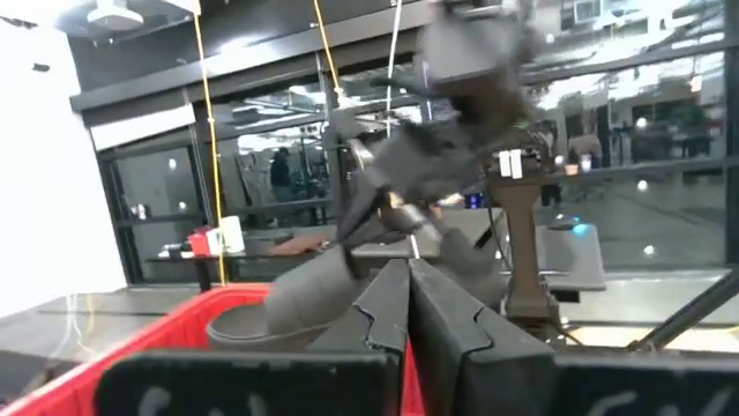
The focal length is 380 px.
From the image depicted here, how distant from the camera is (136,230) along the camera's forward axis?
5.025 meters

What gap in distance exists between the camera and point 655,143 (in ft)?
10.425

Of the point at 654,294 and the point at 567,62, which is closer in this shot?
the point at 654,294

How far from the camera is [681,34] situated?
117.69 inches

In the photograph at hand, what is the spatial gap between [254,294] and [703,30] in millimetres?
3969

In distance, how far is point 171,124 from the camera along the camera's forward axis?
15.200 ft

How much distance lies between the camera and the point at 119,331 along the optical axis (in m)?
3.416

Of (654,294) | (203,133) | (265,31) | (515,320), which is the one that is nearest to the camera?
(515,320)

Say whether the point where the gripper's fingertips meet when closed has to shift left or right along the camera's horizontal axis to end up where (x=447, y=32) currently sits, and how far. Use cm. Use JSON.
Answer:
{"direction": "right", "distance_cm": 4.1}

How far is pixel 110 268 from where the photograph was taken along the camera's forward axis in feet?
15.882

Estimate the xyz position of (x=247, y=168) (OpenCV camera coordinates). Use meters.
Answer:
(-1.508, -0.531, 4.505)

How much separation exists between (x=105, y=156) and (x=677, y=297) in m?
6.336

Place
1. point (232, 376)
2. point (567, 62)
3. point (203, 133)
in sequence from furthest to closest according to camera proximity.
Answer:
point (203, 133)
point (567, 62)
point (232, 376)

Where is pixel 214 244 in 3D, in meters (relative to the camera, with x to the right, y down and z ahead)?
(-1.066, 0.217, 2.506)

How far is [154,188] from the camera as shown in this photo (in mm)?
4867

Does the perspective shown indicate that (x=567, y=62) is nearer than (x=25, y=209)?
Yes

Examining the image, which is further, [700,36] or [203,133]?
[203,133]

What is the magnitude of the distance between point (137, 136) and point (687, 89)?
5.887 metres

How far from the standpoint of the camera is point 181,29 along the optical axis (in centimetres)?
421.5

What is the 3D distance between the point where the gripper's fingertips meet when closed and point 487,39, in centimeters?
19.8

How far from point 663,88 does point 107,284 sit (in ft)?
21.083

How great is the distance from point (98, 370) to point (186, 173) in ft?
15.659

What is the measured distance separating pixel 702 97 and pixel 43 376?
5.546 m

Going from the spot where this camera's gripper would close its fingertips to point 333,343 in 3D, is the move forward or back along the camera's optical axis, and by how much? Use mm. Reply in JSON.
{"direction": "back", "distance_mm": 50}

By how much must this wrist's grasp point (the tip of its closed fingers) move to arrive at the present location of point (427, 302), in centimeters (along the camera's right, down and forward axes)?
(0.2, 0.0, -3.0)

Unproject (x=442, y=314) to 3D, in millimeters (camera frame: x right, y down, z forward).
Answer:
(13, 20, 71)

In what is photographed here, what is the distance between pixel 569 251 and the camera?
1097 mm
